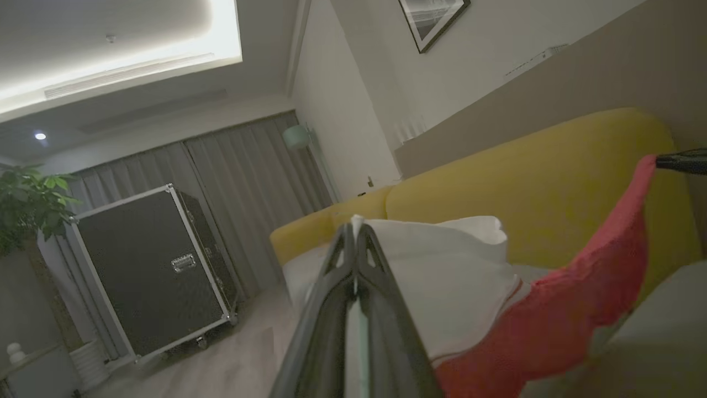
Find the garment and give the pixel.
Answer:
(580, 299)

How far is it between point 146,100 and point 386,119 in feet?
8.291

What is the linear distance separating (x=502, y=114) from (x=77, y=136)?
12.741 feet

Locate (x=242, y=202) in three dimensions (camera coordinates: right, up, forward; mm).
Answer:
(-1356, 98, 3296)

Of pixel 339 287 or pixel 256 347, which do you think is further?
pixel 256 347

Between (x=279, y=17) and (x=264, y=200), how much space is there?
1943mm

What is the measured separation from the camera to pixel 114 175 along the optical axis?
9.521 feet

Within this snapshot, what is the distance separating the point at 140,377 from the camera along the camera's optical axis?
1.959 metres

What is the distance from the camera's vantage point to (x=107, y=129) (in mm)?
2838

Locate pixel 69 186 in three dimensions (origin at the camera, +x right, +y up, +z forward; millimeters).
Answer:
(-3052, 257, 2760)

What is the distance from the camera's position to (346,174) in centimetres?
280.0

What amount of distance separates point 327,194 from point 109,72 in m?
2.480

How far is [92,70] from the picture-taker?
2181 mm

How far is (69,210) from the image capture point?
2235 mm

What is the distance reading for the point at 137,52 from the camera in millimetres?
2224

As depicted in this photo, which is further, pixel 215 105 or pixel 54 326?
pixel 215 105

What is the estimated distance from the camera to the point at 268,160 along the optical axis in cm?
344.6

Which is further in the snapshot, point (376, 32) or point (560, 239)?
point (376, 32)
